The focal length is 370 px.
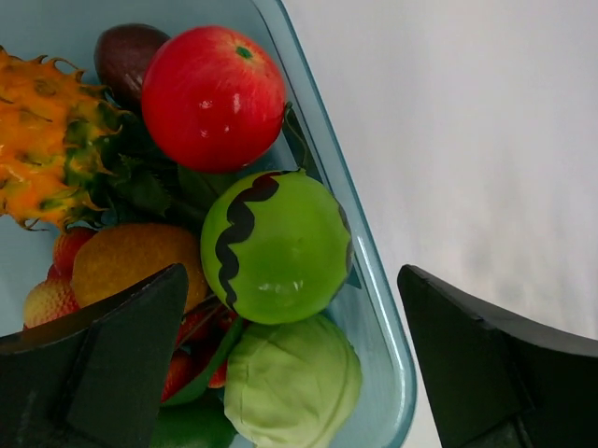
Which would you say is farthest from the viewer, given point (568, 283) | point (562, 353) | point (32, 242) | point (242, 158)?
point (568, 283)

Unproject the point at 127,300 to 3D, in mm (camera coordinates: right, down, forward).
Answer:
(-49, 20, 102)

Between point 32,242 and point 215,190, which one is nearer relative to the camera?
point 215,190

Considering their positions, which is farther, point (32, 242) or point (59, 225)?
point (32, 242)

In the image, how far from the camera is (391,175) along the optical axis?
0.300 m

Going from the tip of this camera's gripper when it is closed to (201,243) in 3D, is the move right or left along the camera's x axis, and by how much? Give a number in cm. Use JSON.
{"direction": "left", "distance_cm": 5.1}

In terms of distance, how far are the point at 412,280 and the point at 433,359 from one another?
0.101 feet

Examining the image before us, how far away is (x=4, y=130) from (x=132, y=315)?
0.502ft

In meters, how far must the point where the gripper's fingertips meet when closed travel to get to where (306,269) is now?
0.026

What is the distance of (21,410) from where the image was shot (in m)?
0.060

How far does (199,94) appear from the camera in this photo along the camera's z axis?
0.186 meters

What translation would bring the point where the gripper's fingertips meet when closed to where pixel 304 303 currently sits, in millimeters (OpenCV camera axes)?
(4, 19, 32)

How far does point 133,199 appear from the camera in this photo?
0.228 m

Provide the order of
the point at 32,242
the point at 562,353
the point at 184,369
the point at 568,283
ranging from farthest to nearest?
the point at 568,283 → the point at 32,242 → the point at 184,369 → the point at 562,353

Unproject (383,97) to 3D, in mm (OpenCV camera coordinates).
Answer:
(67, -105, 294)

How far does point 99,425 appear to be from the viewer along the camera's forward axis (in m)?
0.083

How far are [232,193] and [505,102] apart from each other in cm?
25.2

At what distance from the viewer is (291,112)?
23.0cm

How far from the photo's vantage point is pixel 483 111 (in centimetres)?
30.2

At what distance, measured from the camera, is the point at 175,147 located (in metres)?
0.203

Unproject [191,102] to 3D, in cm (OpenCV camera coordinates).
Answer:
(-5.7, -6.5, 18.8)

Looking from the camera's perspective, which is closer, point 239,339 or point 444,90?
point 239,339

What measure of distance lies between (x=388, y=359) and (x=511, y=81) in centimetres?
24.9

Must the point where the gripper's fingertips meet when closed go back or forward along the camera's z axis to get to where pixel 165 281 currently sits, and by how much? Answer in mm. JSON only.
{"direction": "back", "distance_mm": 26}

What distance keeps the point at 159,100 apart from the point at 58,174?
7.0 cm

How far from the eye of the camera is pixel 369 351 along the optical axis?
253 millimetres

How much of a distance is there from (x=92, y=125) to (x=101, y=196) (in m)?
0.042
